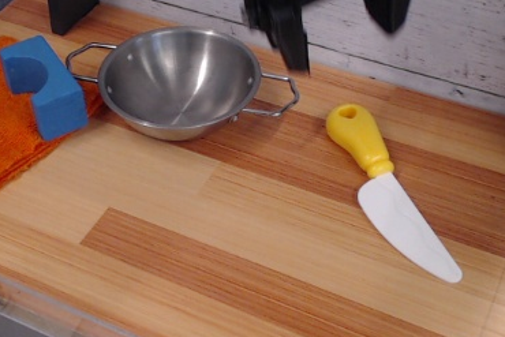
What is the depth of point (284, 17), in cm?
40.8
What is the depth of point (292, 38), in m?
0.421
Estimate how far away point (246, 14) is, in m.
0.417
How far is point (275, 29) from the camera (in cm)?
41.7
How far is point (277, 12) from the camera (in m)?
0.407
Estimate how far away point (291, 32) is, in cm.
41.7
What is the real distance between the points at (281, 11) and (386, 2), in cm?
6.9
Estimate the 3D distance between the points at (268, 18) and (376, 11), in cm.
7.7
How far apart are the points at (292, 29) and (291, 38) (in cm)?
0.6
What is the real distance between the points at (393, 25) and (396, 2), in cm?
1.7
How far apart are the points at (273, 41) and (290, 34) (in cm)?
3.3
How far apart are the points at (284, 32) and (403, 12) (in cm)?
7.3
